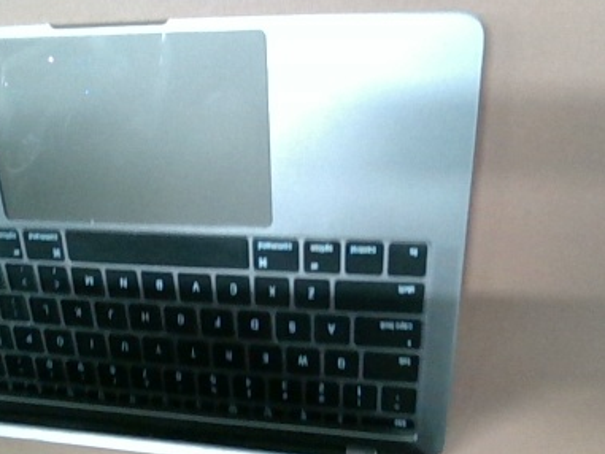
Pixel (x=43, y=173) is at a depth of 28.9 centimeters.
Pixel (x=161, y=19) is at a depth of 26.5 centimeters.
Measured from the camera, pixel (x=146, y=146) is 27.7 centimeters away.
